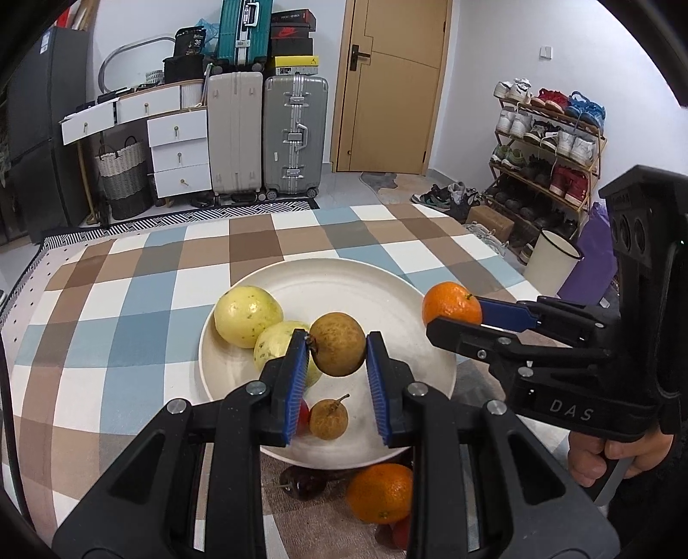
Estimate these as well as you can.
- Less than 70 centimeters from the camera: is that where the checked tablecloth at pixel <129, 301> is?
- yes
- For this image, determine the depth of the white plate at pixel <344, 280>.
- 34.3 centimeters
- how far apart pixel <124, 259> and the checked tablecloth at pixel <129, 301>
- 12.1 centimeters
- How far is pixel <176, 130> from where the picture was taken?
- 131.9 centimeters
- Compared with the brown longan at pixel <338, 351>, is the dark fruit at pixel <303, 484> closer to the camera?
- no
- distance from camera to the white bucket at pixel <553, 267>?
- 111.7 centimeters
